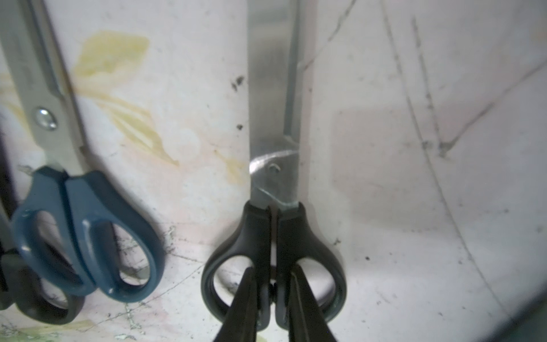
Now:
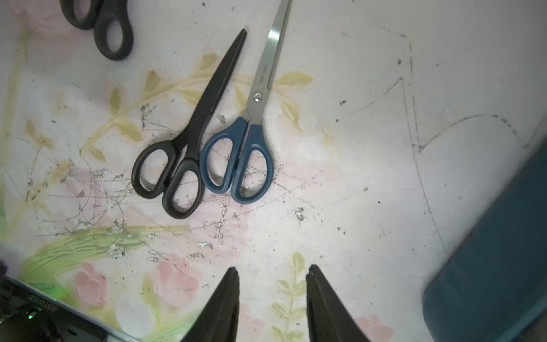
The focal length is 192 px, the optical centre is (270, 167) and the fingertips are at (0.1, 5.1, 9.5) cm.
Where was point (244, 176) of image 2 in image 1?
[122, 254]
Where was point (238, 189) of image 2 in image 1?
[116, 281]
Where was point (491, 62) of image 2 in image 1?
out of view
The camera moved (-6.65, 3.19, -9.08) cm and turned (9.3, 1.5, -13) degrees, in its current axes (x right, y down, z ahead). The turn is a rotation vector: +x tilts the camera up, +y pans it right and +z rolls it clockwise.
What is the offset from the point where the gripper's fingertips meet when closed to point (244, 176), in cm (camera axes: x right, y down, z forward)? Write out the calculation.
In image 1: (122, 254)
Lens distortion: small
With the camera's turn undone = (122, 254) rotated by (-9.3, -1.5, 13) degrees = (80, 256)
Shift in x = 80 - 244 = -164 px
Pixels from centre = 80 - 270 = -190 px
Depth = (focal length * move right - pixels from centre * move ahead) / shift = (192 * (-6.65) - (-190) * (-9.08)) / (-164) = (-1276.8 - 1725.2) / (-164) = -3002 / (-164) = 18.3 cm
Right of the camera = (x - centre x) * depth / focal length = (244 - 270) * 18.3 / 192 = -2.5 cm
Down from the camera = (y - centre y) * depth / focal length = (176 - 167) * 18.3 / 192 = 0.9 cm
From the fingertips = (right, down, depth) - fingertips = (-2.5, 0.9, 18.3) - (0.1, 5.1, 9.5) = (-2.6, -4.2, 8.8) cm
Between the fingers? no
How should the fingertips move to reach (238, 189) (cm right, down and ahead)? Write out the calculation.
In image 1: (116, 281)
Lens distortion: small
With the camera's turn undone = (116, 281) rotated by (-9.3, -1.5, 13) degrees = (62, 286)
Shift in x = 62 - 238 = -176 px
Pixels from centre = 62 - 270 = -208 px
Depth = (focal length * move right - pixels from centre * move ahead) / shift = (192 * (-6.65) - (-208) * (-9.08)) / (-176) = (-1276.8 - 1888.64) / (-176) = -3165.44 / (-176) = 18.0 cm
Right of the camera: about -3.1 cm
Down from the camera: about 1.9 cm
From the fingertips = (right, down, depth) - fingertips = (-3.1, 1.9, 18.0) - (0.1, 5.1, 9.5) = (-3.2, -3.2, 8.5) cm
Between the fingers? no
